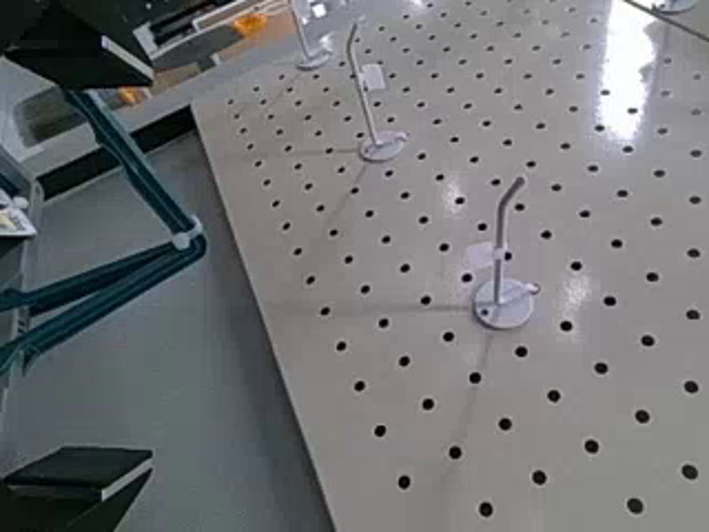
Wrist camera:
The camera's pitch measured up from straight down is 39 degrees.
